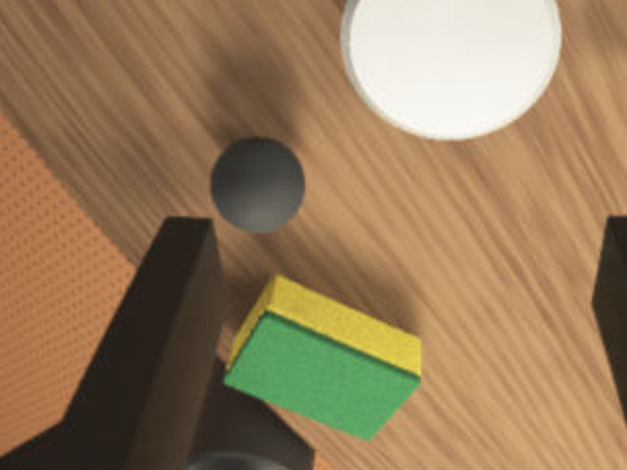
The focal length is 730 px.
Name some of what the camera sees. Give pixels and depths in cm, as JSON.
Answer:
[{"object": "can", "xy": [450, 29], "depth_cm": 25.7}, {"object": "sponge", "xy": [324, 359], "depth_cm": 36.1}, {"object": "ball", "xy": [256, 184], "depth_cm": 30.1}]

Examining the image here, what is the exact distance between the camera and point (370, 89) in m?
0.275

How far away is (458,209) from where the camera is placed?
13.47 inches

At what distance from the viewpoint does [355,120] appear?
322mm

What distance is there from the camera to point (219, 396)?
1.598 ft

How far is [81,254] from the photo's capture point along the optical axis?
1.333m

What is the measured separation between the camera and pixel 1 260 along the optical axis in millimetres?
1373

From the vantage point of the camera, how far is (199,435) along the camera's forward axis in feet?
1.527
